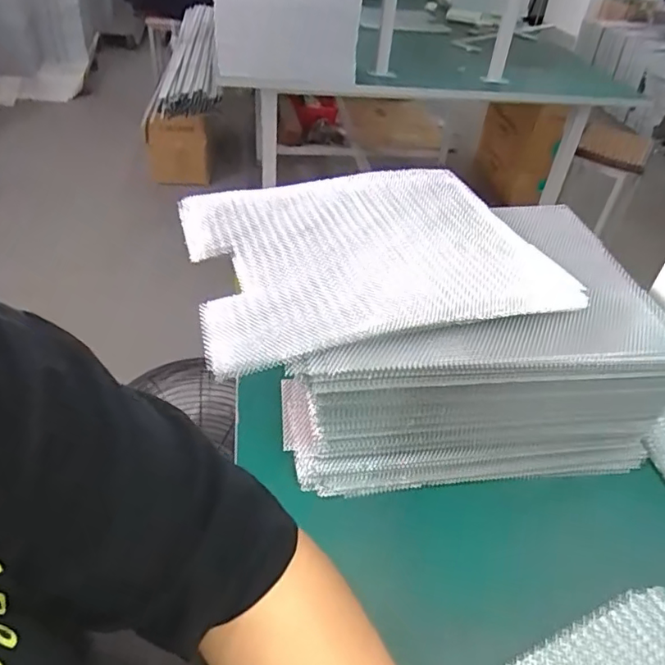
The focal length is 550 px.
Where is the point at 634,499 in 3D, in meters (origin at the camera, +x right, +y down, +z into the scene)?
(0.300, 0.166, 0.541)

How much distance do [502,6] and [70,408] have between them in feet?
6.760

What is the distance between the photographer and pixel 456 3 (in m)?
1.866

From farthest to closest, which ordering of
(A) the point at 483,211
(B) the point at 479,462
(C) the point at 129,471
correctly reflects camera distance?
(A) the point at 483,211, (B) the point at 479,462, (C) the point at 129,471

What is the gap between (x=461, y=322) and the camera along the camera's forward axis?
451 millimetres

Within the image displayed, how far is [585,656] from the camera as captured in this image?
1.312 feet

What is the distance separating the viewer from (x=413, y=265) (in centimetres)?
50.8

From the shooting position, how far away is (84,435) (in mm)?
250

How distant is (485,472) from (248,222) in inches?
13.38

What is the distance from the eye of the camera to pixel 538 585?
553 mm

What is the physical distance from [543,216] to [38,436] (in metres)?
0.570

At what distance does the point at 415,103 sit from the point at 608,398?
2.509 metres

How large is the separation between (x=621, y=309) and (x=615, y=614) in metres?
0.254

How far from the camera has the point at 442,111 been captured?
2602mm

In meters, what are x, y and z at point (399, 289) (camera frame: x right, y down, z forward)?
(0.058, -0.036, 0.469)

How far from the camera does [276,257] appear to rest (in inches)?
20.56

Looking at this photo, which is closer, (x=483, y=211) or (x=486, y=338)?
(x=486, y=338)

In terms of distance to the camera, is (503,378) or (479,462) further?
(479,462)

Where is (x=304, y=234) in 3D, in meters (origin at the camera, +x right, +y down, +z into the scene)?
(-0.027, -0.097, 0.547)

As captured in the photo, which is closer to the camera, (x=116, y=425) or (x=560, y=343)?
(x=116, y=425)

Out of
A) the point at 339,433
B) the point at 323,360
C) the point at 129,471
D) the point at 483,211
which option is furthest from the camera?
the point at 483,211

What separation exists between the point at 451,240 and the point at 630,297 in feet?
0.569

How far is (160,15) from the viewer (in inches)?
91.94
